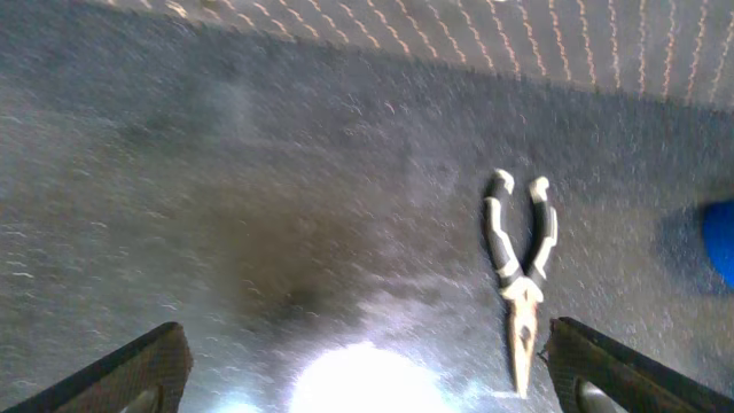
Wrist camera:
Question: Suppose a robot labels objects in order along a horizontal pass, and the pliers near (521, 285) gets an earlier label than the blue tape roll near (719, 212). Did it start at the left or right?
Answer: Left.

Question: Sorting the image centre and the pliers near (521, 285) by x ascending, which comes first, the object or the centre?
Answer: The centre.

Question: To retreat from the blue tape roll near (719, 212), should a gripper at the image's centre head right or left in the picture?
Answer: Left.

